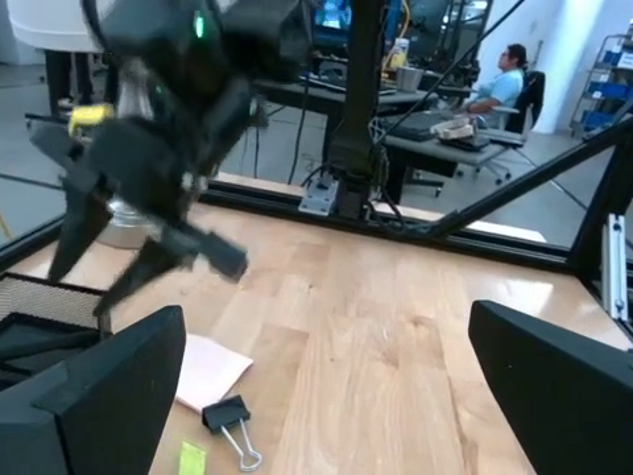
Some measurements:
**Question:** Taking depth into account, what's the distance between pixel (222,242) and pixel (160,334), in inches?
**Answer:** approx 8.2 in

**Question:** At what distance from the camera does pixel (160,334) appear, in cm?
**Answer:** I'd say 8.7 cm.

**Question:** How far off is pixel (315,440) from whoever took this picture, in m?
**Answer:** It's 0.324 m away.

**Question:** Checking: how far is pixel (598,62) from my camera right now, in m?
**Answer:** Depth: 4.990 m.

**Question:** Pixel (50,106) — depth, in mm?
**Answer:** It's 4144 mm away.

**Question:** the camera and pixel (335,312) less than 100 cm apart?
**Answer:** yes

